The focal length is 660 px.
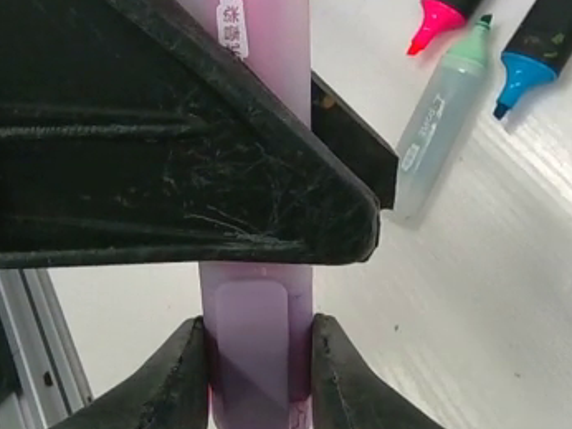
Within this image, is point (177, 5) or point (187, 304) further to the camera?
point (187, 304)

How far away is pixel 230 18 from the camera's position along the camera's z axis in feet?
0.368

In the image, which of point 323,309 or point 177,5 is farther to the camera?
point 323,309

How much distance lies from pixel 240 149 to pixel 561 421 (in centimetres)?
19.5

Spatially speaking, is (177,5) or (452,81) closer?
(177,5)

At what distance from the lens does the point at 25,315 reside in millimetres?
433

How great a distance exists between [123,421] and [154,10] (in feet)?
0.205

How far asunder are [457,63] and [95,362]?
26.7cm

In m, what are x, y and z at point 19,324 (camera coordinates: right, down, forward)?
(-0.179, 0.074, 0.433)

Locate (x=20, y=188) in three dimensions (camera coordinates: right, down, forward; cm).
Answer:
(-4.9, -0.5, 11.9)

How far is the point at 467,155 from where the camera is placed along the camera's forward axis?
0.296m

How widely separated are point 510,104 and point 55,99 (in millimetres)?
218

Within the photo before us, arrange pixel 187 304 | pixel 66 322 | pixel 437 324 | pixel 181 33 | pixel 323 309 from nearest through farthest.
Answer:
pixel 181 33 → pixel 437 324 → pixel 323 309 → pixel 187 304 → pixel 66 322

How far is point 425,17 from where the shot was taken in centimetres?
31.5

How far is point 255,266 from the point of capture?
0.128 m

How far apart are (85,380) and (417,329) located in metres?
0.217

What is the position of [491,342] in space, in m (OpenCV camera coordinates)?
(0.085, 0.053, 0.266)

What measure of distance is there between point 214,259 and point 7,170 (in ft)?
0.134

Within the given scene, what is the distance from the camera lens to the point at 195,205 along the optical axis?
11.7cm

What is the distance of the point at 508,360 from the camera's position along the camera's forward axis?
0.261 meters

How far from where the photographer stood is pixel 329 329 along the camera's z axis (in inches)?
5.17

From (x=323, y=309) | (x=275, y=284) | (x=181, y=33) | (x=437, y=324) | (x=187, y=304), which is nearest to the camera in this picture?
(x=181, y=33)

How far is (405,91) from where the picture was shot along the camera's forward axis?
1.064ft
